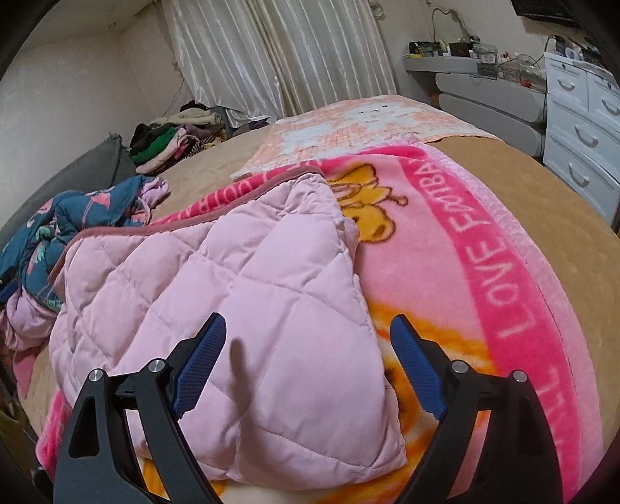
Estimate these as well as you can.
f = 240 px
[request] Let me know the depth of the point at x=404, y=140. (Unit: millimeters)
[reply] roughly 501 mm
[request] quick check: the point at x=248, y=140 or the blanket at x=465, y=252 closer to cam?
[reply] the blanket at x=465, y=252
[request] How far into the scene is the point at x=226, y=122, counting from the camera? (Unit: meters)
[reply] roughly 2.121 m
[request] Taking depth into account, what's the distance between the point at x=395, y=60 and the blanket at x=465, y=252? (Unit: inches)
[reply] roughly 104.1 in
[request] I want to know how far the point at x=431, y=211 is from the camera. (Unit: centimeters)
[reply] roughly 30.0 cm
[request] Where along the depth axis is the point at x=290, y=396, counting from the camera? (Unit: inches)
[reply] roughly 4.5 in
